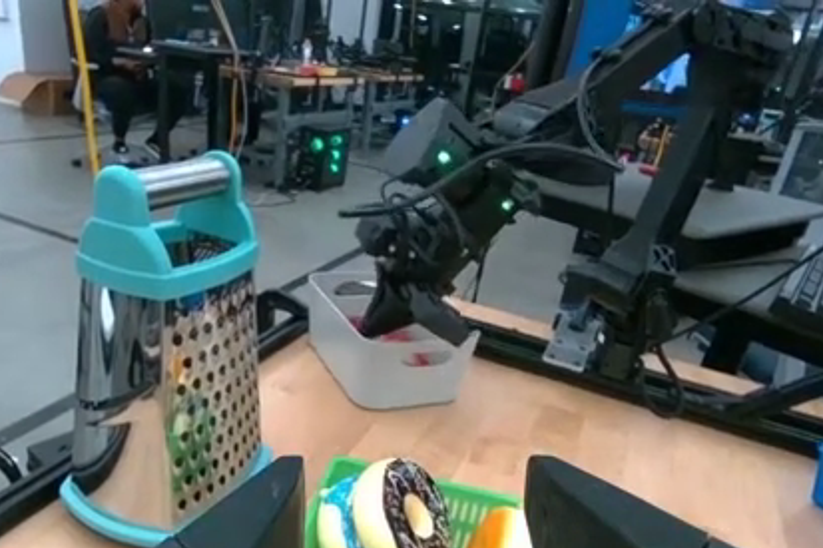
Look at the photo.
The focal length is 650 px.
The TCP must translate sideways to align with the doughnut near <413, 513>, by twenty-eight millimetres right.
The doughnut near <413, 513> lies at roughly four hundred twenty-three millimetres from the camera.
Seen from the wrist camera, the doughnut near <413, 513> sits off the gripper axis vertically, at one hundred eighty millimetres down.
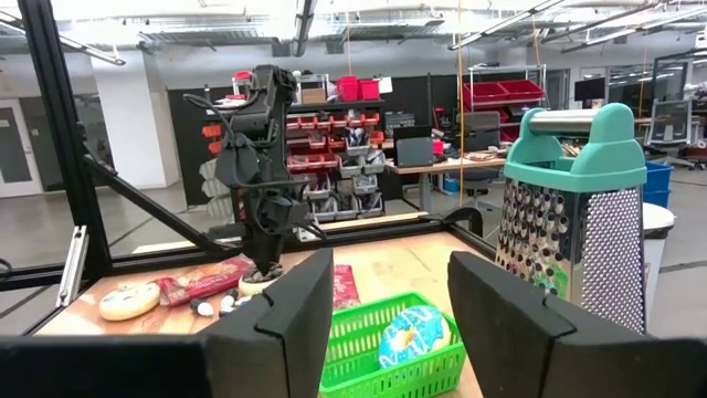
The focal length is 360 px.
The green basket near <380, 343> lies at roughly three hundred sixty-nine millimetres from the camera.
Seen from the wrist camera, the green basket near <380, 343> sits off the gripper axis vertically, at two hundred twelve millimetres down.
